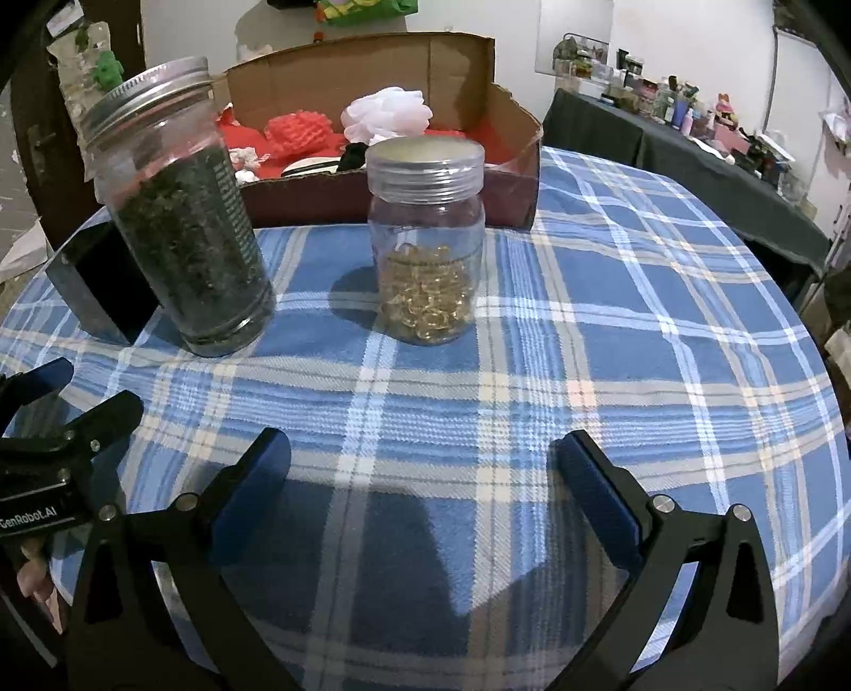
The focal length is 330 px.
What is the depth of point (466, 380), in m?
0.128
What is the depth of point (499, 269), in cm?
17.3
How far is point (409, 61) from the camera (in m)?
0.295
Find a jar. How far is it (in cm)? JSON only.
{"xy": [426, 212], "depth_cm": 9.8}
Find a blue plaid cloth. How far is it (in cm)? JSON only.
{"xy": [424, 548], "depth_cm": 8.6}
